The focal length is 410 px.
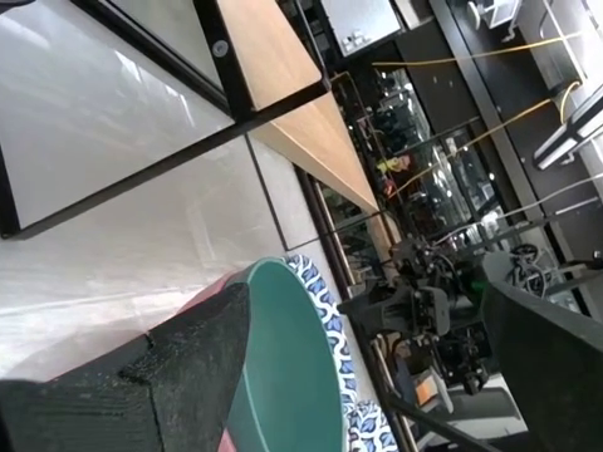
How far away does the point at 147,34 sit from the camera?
0.428 metres

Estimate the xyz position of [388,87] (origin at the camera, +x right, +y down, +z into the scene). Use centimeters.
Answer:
(69.5, -109.9, 319.0)

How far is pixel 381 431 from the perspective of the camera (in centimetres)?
54.0

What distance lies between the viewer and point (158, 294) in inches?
11.89

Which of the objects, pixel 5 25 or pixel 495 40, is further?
pixel 495 40

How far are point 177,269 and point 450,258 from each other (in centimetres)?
37.5

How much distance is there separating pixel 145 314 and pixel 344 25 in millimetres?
3064

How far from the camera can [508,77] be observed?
317.2 cm

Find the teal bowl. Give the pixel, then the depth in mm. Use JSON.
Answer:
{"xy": [300, 358], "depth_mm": 295}

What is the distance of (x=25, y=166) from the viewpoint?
0.238 m

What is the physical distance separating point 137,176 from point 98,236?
0.101 m

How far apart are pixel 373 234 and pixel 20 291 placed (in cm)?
182.8

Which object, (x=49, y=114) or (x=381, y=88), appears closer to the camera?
(x=49, y=114)

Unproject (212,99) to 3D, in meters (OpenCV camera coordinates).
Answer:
(-0.120, -0.173, 0.569)

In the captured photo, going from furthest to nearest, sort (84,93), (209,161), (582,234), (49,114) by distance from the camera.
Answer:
(582,234)
(209,161)
(84,93)
(49,114)

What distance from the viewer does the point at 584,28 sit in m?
2.751

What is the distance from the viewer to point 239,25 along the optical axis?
0.198 m

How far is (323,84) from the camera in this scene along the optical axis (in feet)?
0.550
